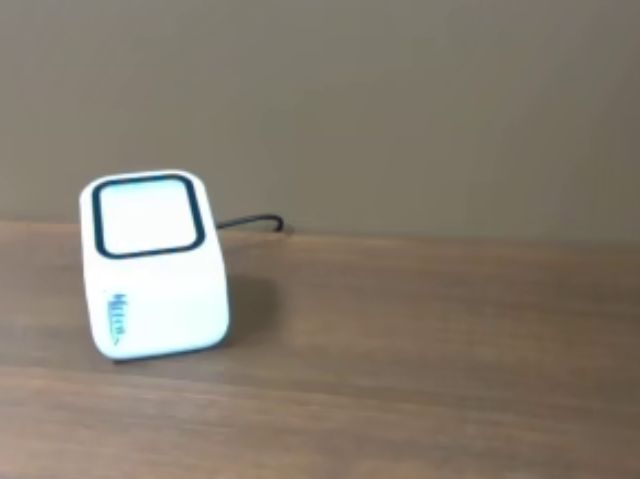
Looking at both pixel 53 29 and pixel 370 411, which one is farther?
pixel 53 29

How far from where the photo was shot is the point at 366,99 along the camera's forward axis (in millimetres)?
598

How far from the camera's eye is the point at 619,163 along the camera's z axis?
59.9 cm

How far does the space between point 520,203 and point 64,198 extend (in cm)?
41.8

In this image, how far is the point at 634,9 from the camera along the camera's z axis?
547 millimetres

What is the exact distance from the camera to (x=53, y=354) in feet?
1.56

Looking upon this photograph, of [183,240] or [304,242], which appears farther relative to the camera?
[304,242]

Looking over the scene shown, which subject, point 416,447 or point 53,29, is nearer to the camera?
point 416,447

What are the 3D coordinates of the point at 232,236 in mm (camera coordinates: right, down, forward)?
(-81, -3, 649)

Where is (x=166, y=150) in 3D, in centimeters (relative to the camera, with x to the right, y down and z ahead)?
(-13.9, -8.0, 63.8)

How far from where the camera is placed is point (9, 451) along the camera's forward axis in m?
0.39

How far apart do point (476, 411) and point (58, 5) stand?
465 mm

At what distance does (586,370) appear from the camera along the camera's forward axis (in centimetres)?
46.4

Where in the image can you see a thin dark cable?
(258,223)

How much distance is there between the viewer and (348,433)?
0.41 m

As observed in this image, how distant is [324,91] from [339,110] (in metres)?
0.02

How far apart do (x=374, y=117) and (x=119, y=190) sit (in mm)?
222

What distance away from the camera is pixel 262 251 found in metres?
0.62
